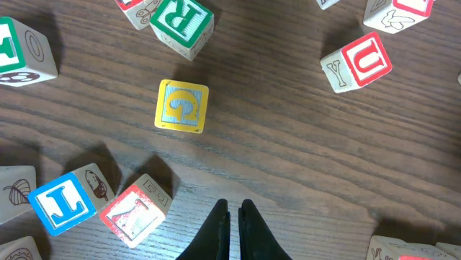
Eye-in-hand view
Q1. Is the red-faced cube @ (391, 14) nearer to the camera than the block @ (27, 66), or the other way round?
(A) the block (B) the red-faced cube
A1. (A) the block

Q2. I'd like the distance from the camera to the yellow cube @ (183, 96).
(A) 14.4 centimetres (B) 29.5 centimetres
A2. (A) 14.4 centimetres

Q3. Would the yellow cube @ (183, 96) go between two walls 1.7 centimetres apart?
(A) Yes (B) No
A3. (B) No

